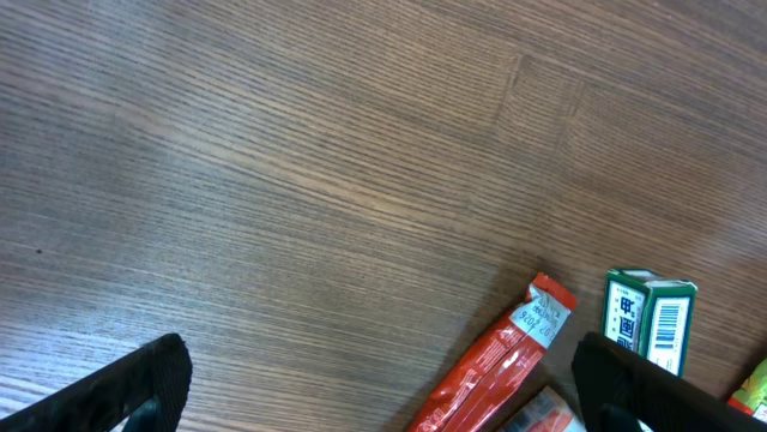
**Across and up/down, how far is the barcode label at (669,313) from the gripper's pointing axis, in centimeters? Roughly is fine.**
The sideways and vertical offset from the gripper's axis to the barcode label at (669,313) is 14 centimeters right and 5 centimeters down.

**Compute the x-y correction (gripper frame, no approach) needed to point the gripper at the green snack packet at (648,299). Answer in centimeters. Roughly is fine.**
Move the gripper 13 centimeters right and 5 centimeters down.

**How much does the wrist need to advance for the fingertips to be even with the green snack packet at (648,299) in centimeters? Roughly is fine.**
8 centimeters along the approach axis.

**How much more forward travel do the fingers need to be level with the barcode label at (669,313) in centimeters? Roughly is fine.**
The barcode label at (669,313): 8 centimeters.

